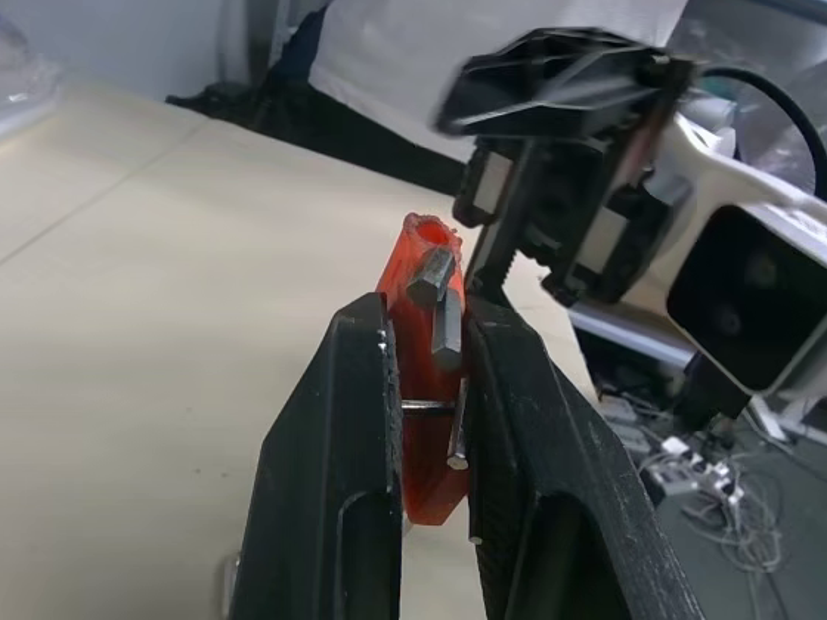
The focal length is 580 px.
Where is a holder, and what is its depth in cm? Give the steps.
Position in the image: (426, 356)
Endpoints: (416, 214), (434, 524)
Size in the image = √((434 − 416)² + (524 − 214)²) = 311 px
True size ≈ 5.0 cm
Distance = focal length × true size / size in the image = 580 × 5.0 / 311 = 9.3 cm
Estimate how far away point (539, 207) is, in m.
0.174
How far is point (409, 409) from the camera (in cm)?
8.4
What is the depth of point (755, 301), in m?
0.156
